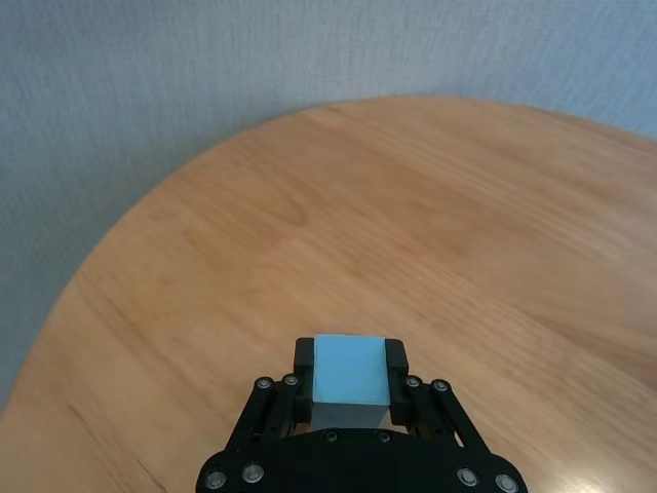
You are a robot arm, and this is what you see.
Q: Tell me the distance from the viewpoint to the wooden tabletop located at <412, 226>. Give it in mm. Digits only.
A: 275
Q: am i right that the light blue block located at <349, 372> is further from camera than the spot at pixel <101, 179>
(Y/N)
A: N
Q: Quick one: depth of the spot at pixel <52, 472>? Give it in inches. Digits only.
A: 6
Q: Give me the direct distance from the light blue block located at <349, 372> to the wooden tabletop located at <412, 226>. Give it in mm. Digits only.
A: 145
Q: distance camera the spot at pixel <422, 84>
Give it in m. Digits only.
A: 0.42
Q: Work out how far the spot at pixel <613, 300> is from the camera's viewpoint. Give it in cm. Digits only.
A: 24
